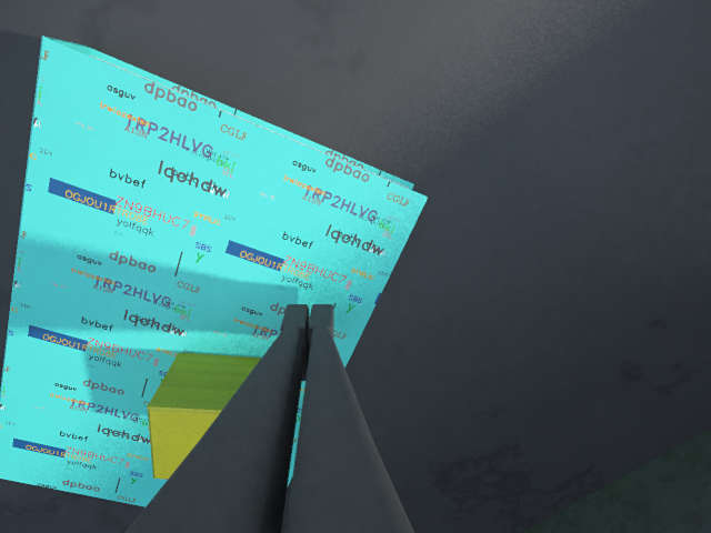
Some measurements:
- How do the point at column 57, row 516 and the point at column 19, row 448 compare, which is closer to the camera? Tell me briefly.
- The point at column 19, row 448 is closer.
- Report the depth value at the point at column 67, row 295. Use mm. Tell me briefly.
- About 135mm.
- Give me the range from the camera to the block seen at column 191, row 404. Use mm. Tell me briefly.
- It's about 122mm away.
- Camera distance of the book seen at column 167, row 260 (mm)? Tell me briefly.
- Roughly 133mm.
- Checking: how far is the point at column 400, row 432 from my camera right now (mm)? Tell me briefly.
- Depth: 200mm.
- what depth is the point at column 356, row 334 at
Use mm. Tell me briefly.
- Roughly 149mm.
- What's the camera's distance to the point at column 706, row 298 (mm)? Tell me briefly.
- 182mm from the camera.
